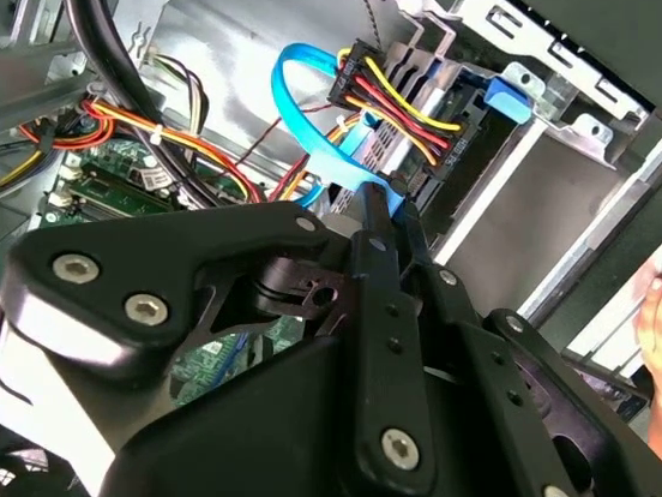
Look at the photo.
closest between point column 53, row 466 and point column 528, row 79: point column 528, row 79
closer: point column 637, row 70 or point column 88, row 7: point column 637, row 70
point column 240, row 175 or point column 493, row 345 in front: point column 493, row 345
point-to-point distance point column 240, row 175–point column 637, row 70 (mm): 178
point column 248, row 301 range from camera (mm): 108
